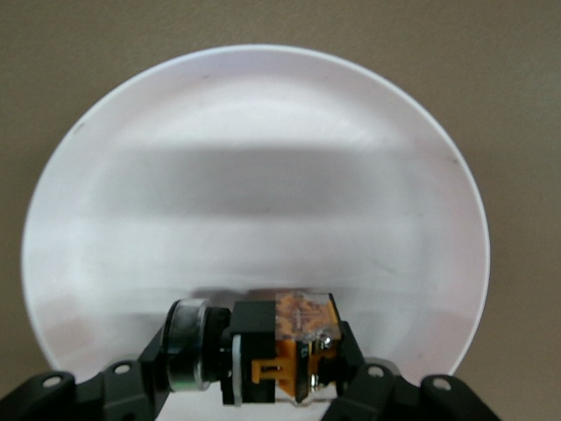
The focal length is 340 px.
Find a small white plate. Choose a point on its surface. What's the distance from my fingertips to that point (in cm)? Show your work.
Where the fingertips would meet: pixel (260, 335), depth ≈ 16.4 cm
Small white plate: pixel (240, 171), depth ≈ 14.1 cm
Ahead = object depth - fingertip depth = 14.1 - 16.4 = -2.3 cm
Right of the fingertips ≈ -0.7 cm
Down from the fingertips ≈ -7.7 cm
Distance = √(ahead² + right² + down²) = √((-2.3)² + (-0.7)² + (-7.7)²) = 8.1 cm
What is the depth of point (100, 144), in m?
0.12
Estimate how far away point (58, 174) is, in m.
0.12
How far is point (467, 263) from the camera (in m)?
0.14
